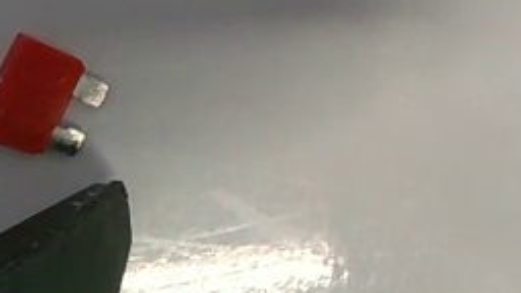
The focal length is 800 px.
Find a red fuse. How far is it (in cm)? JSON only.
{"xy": [35, 84], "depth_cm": 13.7}
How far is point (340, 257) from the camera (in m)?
0.188
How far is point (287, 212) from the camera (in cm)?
17.6
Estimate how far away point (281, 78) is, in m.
0.166
